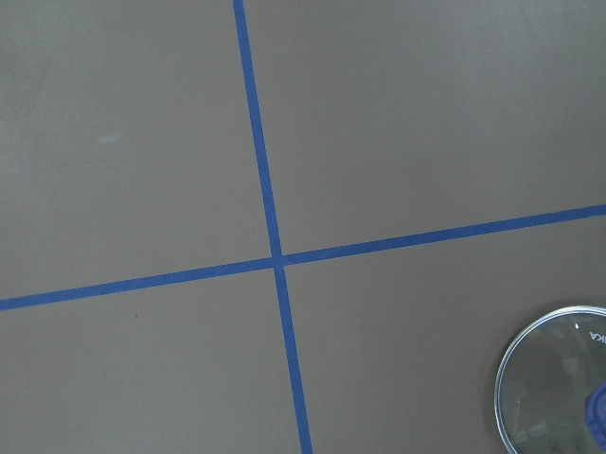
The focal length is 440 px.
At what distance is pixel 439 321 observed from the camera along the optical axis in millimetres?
411

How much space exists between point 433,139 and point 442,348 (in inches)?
7.81

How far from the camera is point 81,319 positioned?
1.344ft

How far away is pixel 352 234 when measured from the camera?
41.6 cm

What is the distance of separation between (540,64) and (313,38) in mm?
223

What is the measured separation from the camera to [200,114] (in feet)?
1.388

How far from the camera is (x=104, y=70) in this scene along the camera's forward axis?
426mm

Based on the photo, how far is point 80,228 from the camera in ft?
1.362

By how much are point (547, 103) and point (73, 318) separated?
0.497 meters

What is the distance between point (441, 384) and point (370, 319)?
0.089 m

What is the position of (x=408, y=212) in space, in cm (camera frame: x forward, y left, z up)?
(41.8, -10.0, 1.6)

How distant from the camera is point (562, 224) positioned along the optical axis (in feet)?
1.371

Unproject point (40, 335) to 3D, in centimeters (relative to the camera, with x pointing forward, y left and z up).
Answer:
(40.8, 24.5, -9.9)

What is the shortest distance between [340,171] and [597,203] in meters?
0.249

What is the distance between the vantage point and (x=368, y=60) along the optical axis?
1.404 feet

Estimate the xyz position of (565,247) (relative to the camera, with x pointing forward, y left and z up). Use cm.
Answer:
(41.7, -24.9, -1.8)

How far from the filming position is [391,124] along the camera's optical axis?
42.4 cm

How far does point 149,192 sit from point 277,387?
219 millimetres
